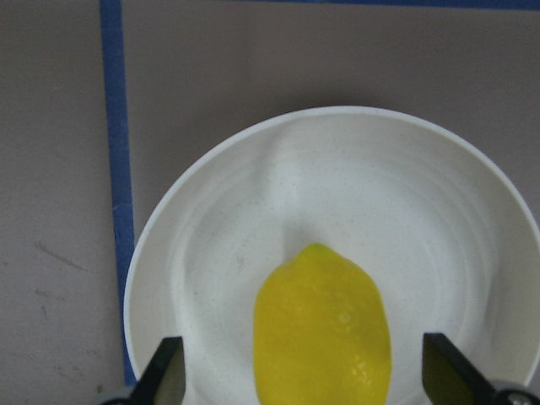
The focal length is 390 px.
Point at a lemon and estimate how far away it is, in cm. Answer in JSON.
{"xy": [321, 335], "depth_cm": 14.7}
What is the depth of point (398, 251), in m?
0.20
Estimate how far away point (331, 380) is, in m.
0.14
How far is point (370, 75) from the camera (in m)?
0.19
